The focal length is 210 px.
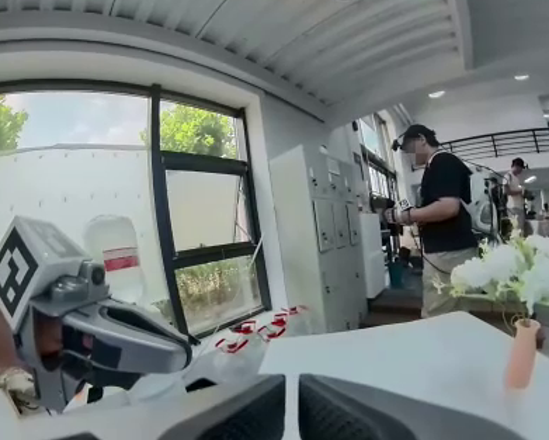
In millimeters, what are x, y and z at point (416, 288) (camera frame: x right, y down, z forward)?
(1883, 843, 2342)

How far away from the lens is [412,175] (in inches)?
213.34

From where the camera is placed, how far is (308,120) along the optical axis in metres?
2.70

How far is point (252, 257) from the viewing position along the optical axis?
218.9 centimetres

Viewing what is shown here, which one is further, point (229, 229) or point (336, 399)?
point (229, 229)

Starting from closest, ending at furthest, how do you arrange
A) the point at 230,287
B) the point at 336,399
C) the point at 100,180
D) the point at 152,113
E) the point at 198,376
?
the point at 336,399 < the point at 198,376 < the point at 100,180 < the point at 152,113 < the point at 230,287

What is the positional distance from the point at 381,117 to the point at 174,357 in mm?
7367

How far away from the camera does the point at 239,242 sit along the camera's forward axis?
2.07 metres

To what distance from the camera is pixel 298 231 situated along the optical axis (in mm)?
1806

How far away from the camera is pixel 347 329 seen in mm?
1813

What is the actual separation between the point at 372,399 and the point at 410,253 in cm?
428.6

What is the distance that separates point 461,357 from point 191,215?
1975mm

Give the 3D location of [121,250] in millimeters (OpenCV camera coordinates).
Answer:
(-753, 120, 921)

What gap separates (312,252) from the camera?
1702 millimetres

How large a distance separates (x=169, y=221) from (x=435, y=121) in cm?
732.2

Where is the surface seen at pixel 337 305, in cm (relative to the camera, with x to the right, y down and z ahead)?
(57.3, 76.2, 174.3)

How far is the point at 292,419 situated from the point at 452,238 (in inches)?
47.19

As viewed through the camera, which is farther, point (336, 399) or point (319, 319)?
point (319, 319)

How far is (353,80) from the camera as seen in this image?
2.40 metres

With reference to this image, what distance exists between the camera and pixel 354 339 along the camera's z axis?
0.55m

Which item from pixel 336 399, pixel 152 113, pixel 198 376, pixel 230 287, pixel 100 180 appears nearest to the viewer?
pixel 336 399

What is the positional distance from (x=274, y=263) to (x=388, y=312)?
1420 millimetres
